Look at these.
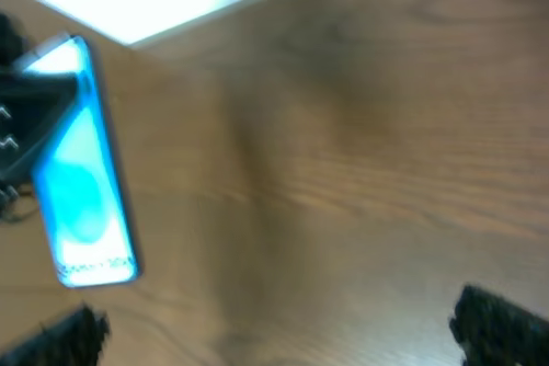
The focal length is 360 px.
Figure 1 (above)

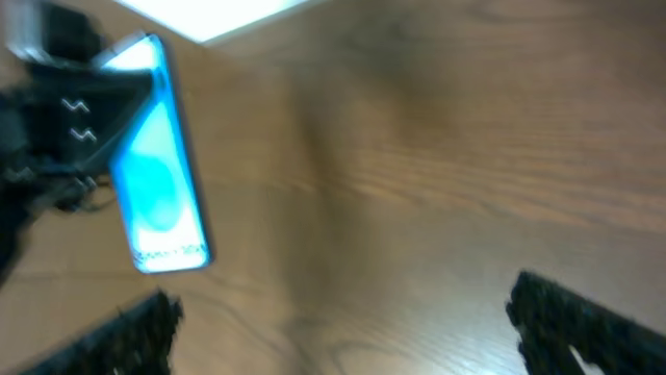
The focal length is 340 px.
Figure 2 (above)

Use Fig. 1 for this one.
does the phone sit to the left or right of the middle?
left
